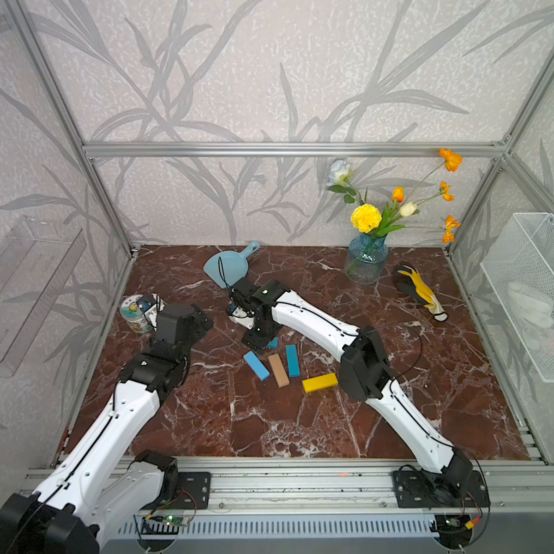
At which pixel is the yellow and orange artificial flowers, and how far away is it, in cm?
(375, 212), 88.7 cm
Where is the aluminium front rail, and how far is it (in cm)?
(302, 486), 76.7 cm
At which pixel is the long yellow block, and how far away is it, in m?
(310, 384), 0.911 m
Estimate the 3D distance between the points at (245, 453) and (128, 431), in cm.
39.6
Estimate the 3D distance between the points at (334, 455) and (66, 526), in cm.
58.1
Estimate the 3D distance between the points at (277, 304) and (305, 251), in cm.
56.2
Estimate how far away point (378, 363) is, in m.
0.650
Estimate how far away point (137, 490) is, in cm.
56.9
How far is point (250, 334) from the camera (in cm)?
87.0
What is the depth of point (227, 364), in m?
0.952
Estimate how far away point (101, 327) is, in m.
1.085
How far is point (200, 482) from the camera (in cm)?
75.6
